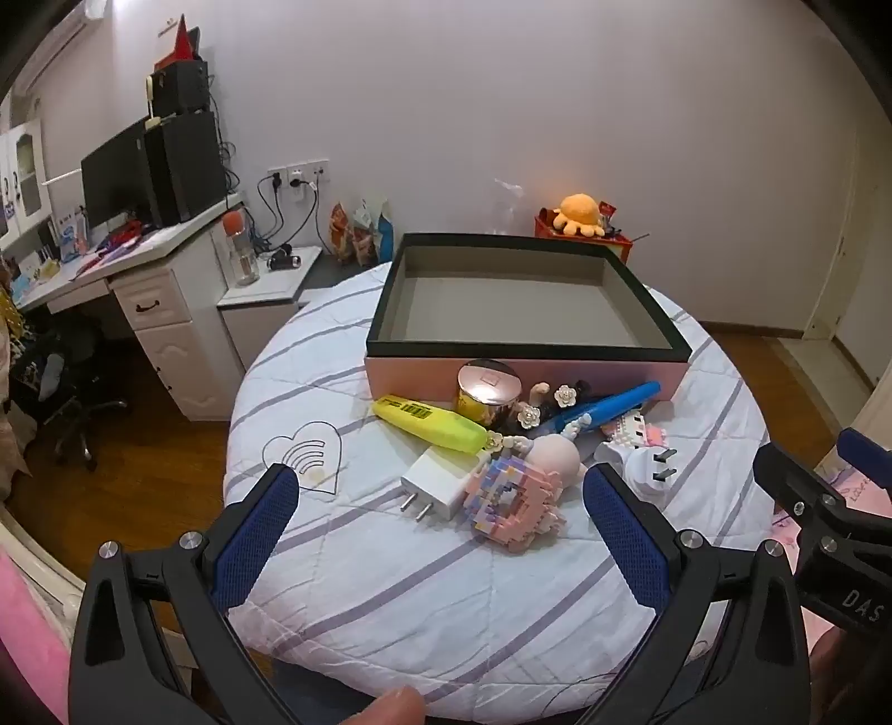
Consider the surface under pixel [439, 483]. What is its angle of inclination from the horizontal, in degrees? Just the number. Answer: 2
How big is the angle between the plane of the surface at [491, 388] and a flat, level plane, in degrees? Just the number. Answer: 7
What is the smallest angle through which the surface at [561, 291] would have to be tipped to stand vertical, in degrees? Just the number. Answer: 88
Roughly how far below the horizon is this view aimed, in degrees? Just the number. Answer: 41
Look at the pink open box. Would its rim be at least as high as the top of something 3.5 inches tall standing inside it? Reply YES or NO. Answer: NO.
